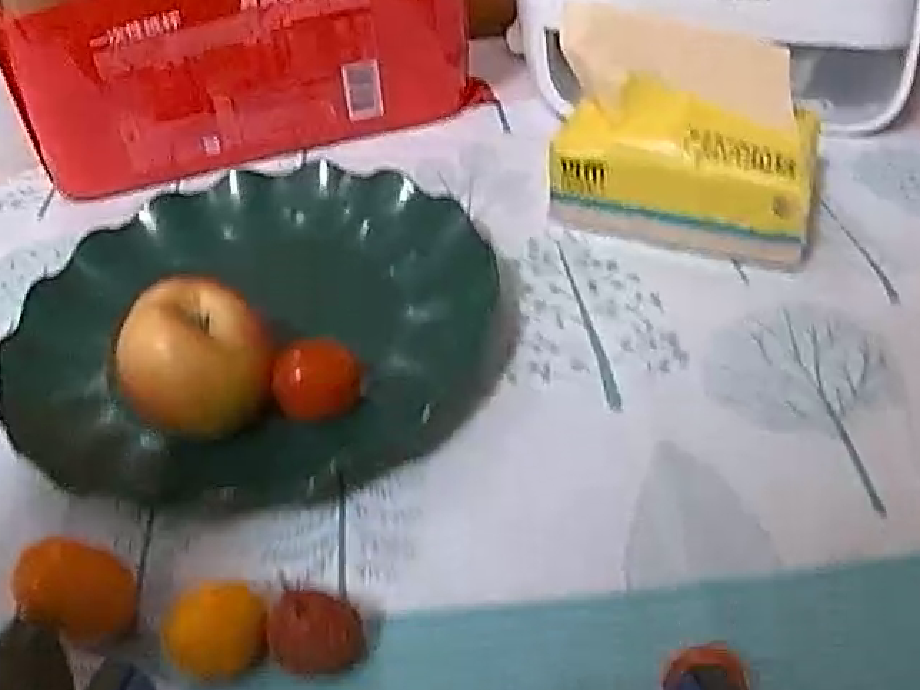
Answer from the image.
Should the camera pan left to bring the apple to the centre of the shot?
yes

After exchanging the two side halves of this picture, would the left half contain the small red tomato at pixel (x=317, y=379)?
no

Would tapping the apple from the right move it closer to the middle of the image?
no

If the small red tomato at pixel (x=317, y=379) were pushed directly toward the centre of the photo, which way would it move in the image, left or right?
right

